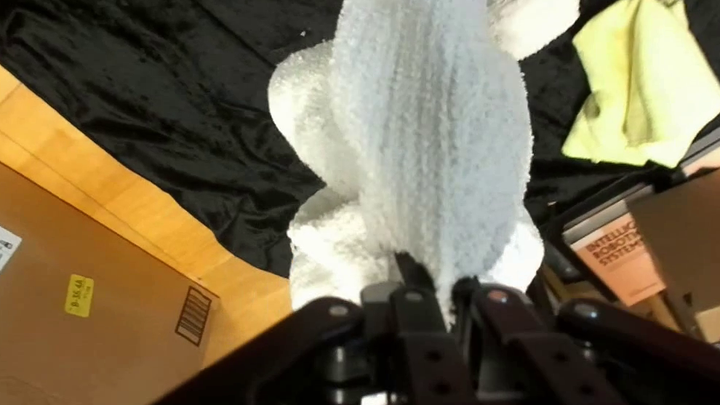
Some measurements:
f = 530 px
depth of the white cloth at pixel x=432, y=141:
158 mm
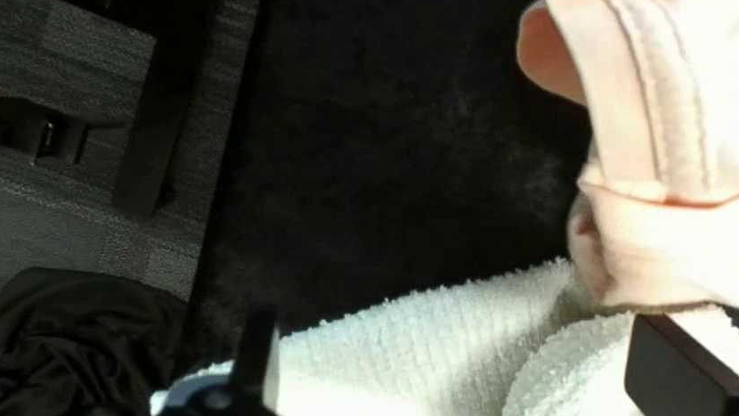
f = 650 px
depth of the white towel at pixel x=401, y=356:
212 mm
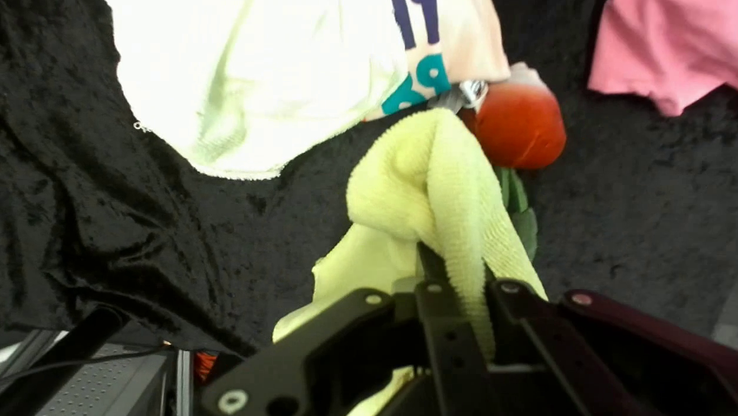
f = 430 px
depth of the yellow-green cloth at pixel x=411, y=191:
171 mm
